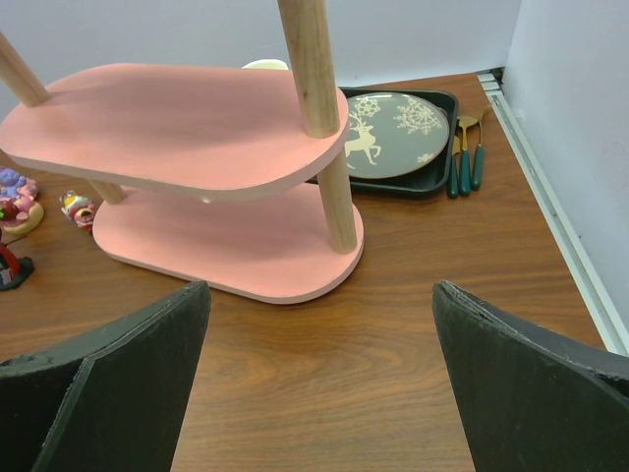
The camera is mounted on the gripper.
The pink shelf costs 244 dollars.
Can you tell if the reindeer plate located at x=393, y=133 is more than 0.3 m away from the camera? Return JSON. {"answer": true}
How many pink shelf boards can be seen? Two boards
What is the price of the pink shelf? The pink shelf costs 244 dollars.
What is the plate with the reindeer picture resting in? It is resting in a dark tray.
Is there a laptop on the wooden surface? No, there is no laptop on the wooden surface.
